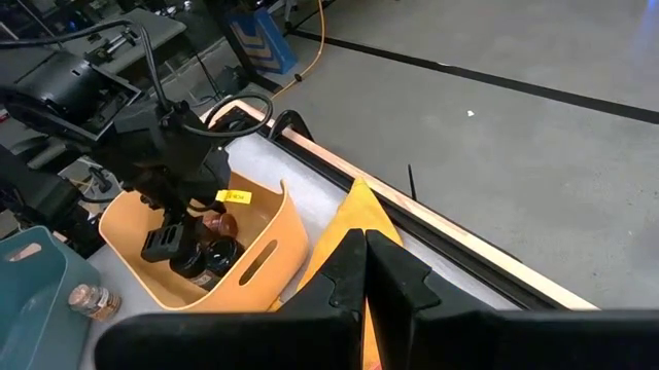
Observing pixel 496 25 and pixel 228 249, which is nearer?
pixel 228 249

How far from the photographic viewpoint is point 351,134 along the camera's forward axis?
1929 mm

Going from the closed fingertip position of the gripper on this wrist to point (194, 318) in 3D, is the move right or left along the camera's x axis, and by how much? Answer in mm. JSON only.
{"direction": "left", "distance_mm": 26}

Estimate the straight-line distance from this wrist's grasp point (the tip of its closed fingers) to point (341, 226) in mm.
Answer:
317

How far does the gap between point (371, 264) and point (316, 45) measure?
295.2 cm

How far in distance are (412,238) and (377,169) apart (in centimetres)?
128.8

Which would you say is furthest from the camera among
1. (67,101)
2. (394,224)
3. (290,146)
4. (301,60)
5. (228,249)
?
(301,60)

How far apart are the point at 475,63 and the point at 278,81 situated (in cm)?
142.0

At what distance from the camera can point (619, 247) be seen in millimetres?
1114

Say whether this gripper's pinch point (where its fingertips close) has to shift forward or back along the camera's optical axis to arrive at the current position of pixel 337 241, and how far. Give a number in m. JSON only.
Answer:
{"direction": "forward", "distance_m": 0.305}

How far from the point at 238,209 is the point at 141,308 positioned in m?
0.20

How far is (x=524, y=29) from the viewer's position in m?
2.04

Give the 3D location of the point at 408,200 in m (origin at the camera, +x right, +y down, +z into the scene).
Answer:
(0.097, 0.022, 0.460)

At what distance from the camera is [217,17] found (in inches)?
97.35

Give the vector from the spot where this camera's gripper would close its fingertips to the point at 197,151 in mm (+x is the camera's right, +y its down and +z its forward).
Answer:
(-153, -53, 231)

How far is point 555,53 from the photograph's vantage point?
1813 millimetres

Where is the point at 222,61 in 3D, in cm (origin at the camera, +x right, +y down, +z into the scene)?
(-105.0, -114.2, 306.0)

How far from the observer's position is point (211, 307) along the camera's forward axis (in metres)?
0.34

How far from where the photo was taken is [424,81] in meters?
2.03

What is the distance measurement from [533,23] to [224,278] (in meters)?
2.42

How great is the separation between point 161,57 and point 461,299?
3.409 feet

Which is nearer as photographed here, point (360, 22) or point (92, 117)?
point (92, 117)

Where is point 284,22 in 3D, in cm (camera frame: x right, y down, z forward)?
(-50.5, -157.2, 320.3)

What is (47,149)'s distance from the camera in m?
0.85

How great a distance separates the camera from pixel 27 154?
2.650 ft

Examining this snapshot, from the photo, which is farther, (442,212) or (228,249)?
(442,212)

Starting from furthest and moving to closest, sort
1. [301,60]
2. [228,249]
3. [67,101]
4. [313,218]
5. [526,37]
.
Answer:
[301,60], [526,37], [313,218], [228,249], [67,101]
